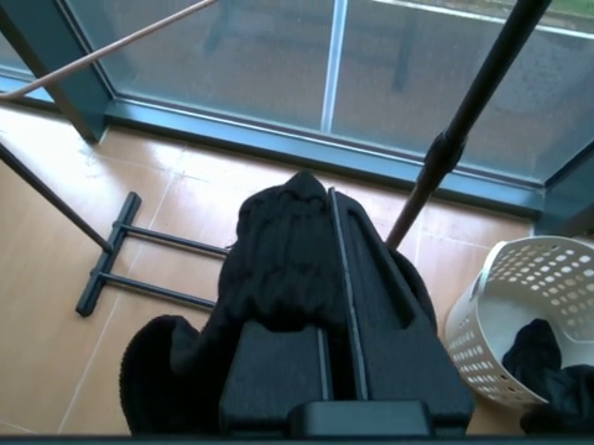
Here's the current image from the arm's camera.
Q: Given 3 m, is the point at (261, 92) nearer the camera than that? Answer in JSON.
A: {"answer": true}
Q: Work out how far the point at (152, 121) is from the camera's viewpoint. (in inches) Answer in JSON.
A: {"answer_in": 53}
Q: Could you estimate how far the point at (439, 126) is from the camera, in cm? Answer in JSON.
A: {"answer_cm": 117}
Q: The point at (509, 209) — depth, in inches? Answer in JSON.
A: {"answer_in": 50}
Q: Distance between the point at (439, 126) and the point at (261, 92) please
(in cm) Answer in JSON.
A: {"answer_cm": 54}
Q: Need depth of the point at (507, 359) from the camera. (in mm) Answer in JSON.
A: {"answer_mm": 1083}
